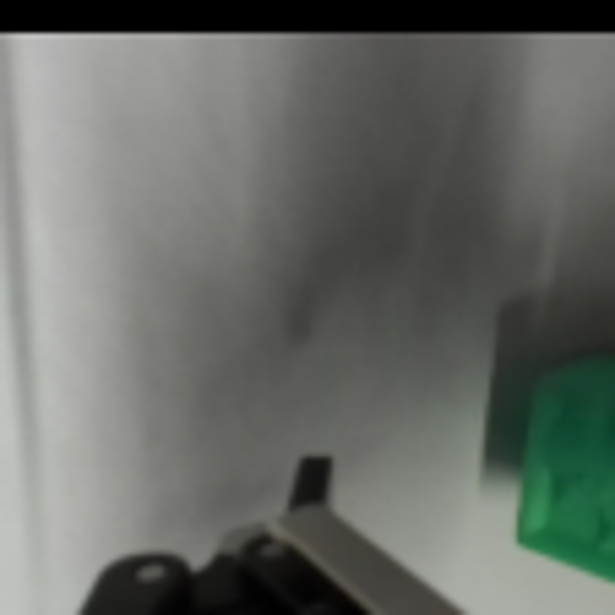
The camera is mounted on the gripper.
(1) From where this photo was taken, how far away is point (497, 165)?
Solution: 20.1 centimeters
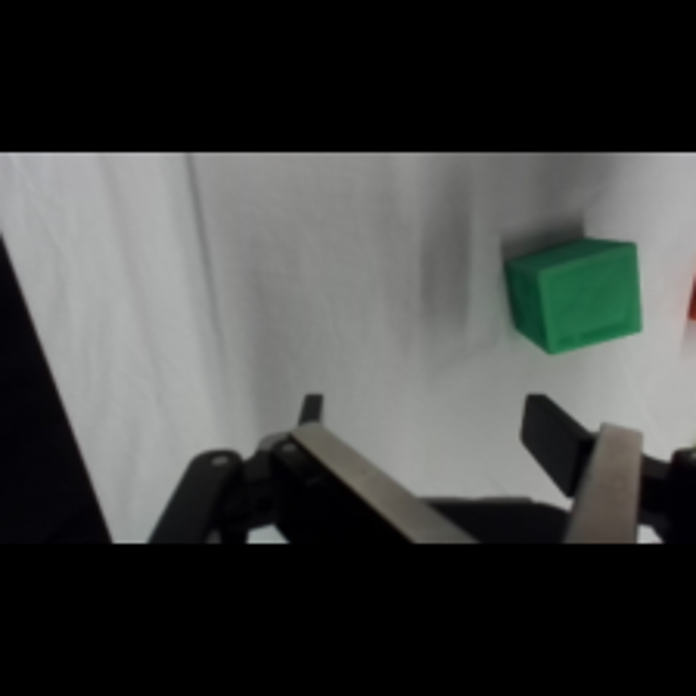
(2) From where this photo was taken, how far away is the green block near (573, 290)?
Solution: 21.8 centimeters
